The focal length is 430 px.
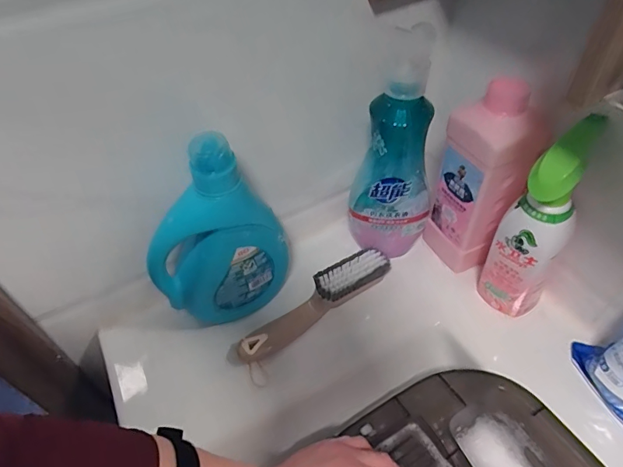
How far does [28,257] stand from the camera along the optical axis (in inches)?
17.46

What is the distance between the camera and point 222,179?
0.396 meters

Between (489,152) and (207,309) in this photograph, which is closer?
(489,152)

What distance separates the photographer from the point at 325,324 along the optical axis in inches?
20.92

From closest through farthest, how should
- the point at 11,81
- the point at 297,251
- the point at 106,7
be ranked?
the point at 106,7, the point at 11,81, the point at 297,251

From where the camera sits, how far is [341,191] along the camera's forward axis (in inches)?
23.70

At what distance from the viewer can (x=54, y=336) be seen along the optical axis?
52.8 centimetres

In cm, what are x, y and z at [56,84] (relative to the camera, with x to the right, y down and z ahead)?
(-24.0, -14.0, 41.0)

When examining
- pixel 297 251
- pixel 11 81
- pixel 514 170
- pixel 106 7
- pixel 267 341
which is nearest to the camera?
pixel 106 7

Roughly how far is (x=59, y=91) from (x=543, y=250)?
49.8 cm

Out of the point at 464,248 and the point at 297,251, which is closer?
the point at 464,248

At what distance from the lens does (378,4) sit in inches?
17.64

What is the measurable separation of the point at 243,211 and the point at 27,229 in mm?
211

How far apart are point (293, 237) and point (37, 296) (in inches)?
12.32

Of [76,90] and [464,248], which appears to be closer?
[76,90]

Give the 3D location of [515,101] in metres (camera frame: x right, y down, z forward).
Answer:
(0.199, -0.129, 0.424)

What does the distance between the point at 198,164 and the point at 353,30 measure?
269mm

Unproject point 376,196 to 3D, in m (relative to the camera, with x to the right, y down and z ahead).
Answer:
(0.077, -0.044, 0.513)

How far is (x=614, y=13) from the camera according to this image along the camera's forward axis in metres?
0.242

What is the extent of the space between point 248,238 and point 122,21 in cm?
22.5

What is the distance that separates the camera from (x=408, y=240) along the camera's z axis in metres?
0.571

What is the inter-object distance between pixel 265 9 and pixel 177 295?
1.028 ft

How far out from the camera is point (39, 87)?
410mm
